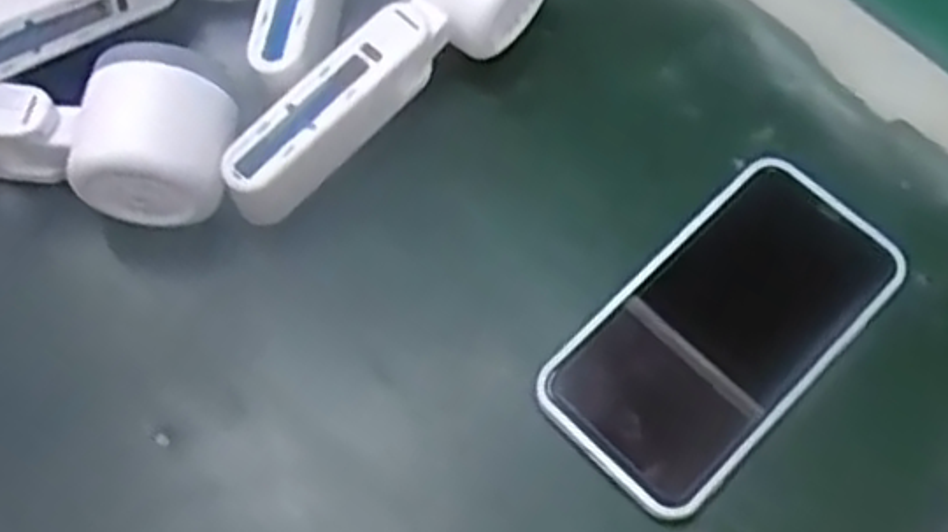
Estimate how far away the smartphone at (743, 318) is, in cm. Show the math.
Edges: (843, 204), (599, 467)
Physical size parallel to the image plane ≈ 13.7 cm
Size in pixels = sqrt((843 - 599)^2 + (467 - 204)^2) = 359 px
Focal length ≈ 1110 px
Distance = focal length * physical size / size in pixels = 1110 * 13.7 / 359 = 42.4 cm
